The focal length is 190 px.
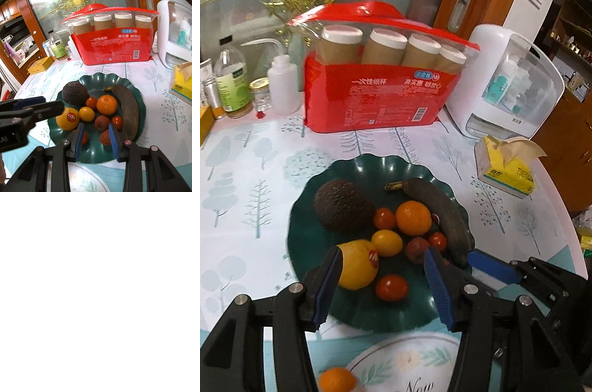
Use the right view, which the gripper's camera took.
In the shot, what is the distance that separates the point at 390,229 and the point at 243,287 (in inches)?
7.92

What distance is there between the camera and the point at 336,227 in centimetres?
19.8

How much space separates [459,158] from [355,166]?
0.223 m

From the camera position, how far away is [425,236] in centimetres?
24.9

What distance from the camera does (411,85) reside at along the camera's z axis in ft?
0.934

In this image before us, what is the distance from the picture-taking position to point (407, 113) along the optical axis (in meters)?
0.348

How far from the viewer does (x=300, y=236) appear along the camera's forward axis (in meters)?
0.199

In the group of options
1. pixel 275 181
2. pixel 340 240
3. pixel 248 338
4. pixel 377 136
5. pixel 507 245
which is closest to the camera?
pixel 248 338

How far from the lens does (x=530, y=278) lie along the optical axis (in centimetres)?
12.8

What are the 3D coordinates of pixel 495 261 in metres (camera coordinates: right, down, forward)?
(0.092, 0.058, 0.153)

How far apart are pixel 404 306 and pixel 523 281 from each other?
133 mm

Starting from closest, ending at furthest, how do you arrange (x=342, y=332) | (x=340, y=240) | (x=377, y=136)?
1. (x=342, y=332)
2. (x=340, y=240)
3. (x=377, y=136)

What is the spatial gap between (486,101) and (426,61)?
6.15 inches

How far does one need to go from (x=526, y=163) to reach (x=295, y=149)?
0.455 m

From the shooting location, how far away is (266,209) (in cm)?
22.1

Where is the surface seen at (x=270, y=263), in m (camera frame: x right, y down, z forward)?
(-0.150, 0.081, 0.187)

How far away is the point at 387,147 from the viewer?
34.2 centimetres

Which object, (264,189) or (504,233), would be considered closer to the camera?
(264,189)

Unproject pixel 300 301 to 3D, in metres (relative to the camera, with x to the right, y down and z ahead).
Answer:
(-0.039, 0.043, 0.064)

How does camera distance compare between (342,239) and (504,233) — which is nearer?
(342,239)

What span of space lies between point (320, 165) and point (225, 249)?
0.191 meters

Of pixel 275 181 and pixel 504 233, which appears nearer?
pixel 275 181

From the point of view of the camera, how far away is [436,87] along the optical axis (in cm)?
30.6
